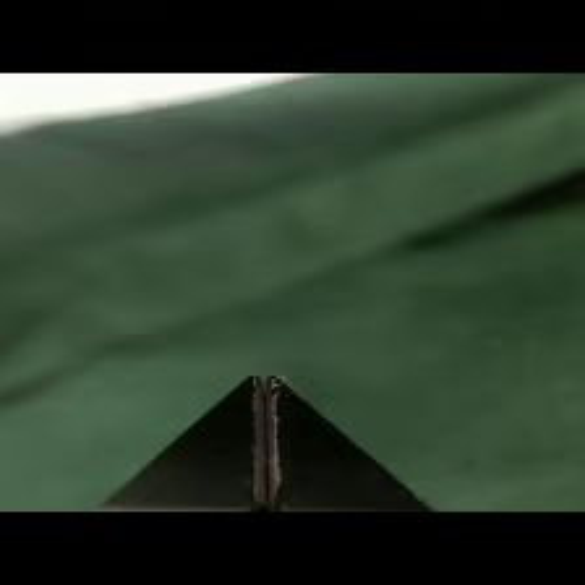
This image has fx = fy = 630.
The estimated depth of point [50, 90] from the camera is 0.207 metres.
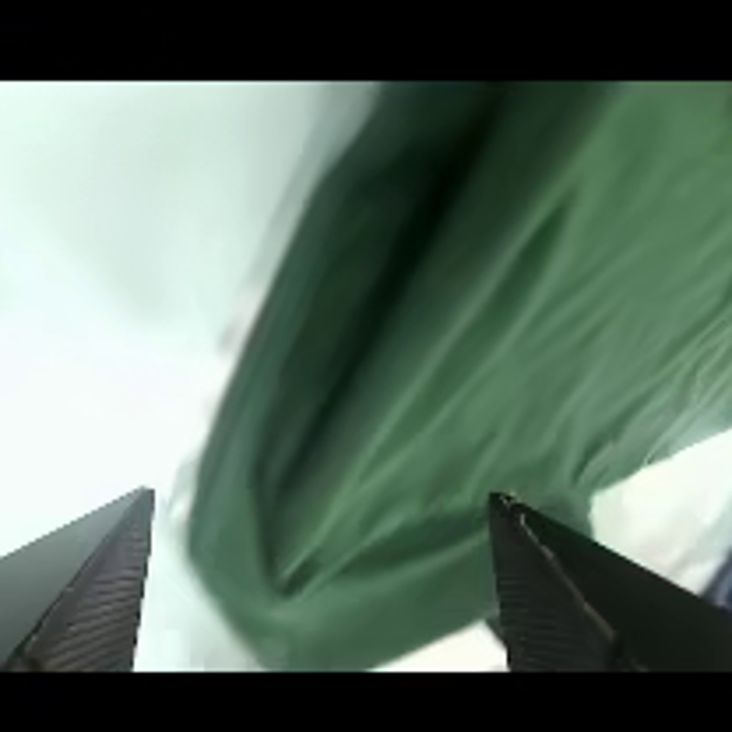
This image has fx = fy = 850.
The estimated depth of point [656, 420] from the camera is 0.452 metres.
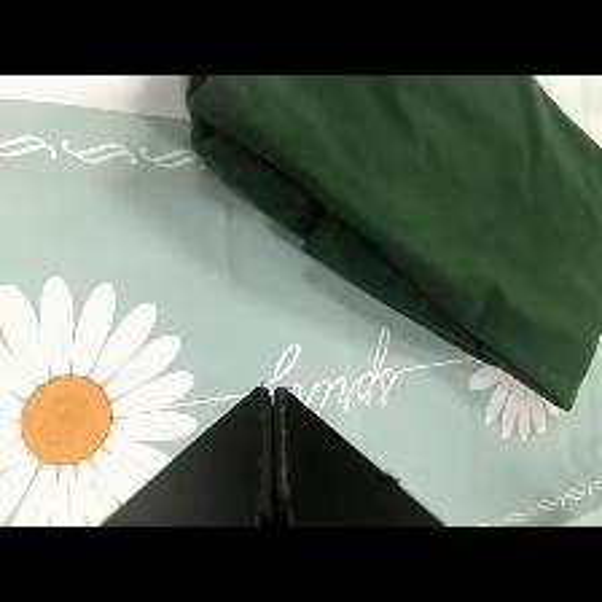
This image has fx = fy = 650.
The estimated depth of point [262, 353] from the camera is 0.326 metres.
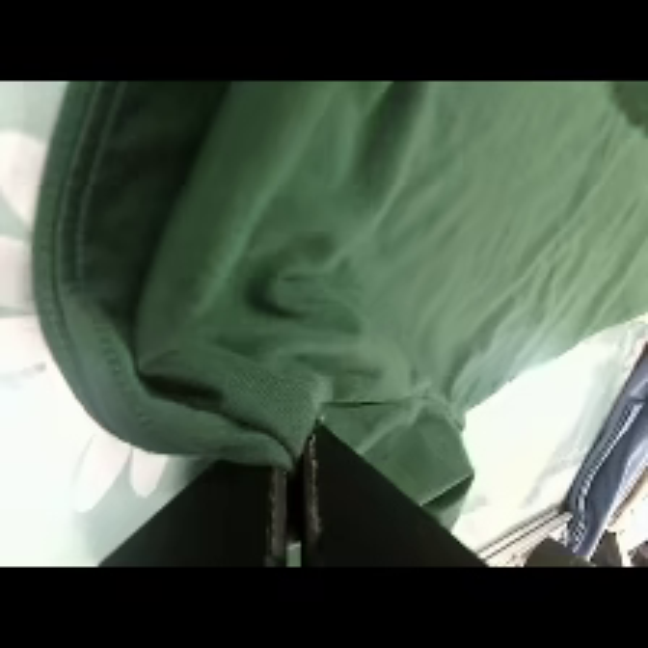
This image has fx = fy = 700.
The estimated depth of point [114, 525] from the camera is 0.197 metres.
